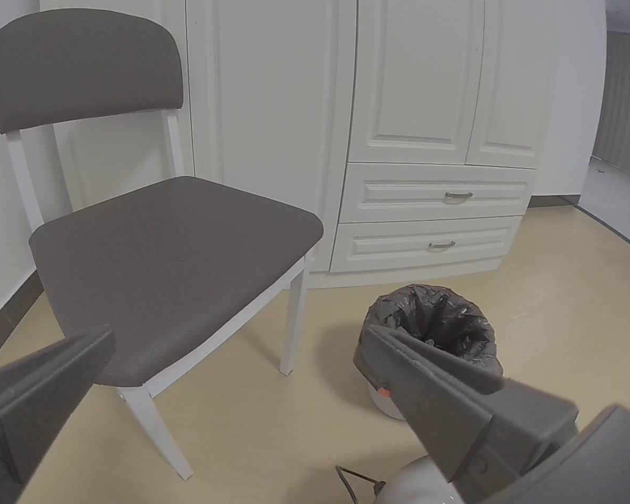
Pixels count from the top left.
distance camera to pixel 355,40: 53.4 centimetres
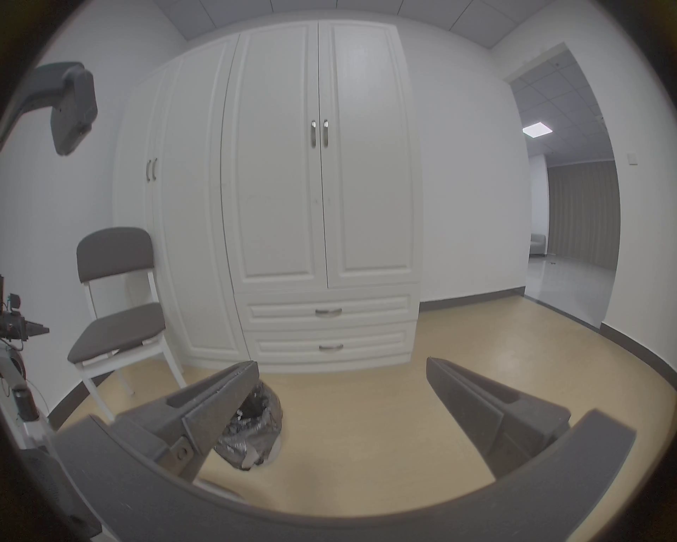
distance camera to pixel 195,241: 63.9 centimetres
